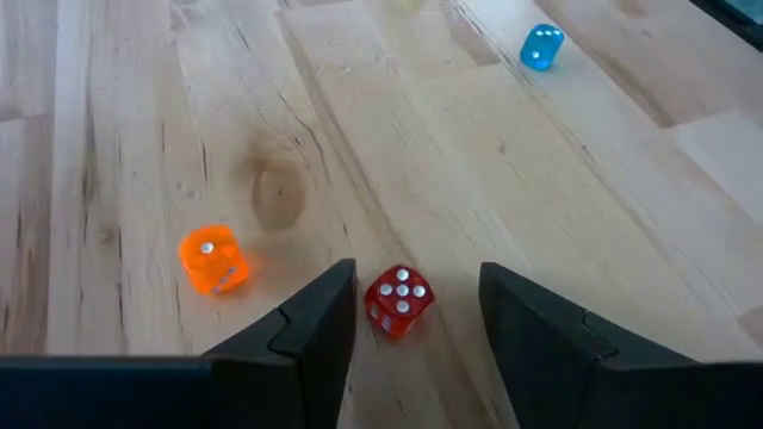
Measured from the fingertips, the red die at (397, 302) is 1.2 cm away.
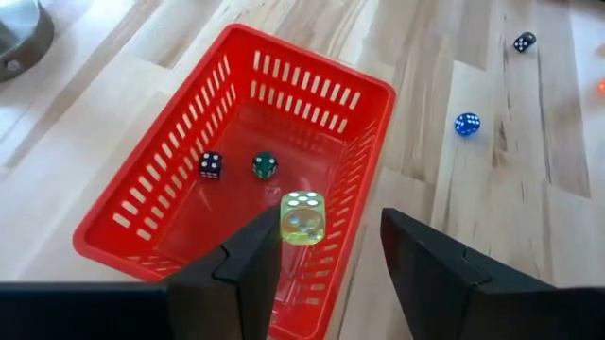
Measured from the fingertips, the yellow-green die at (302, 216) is 1.6 cm away.
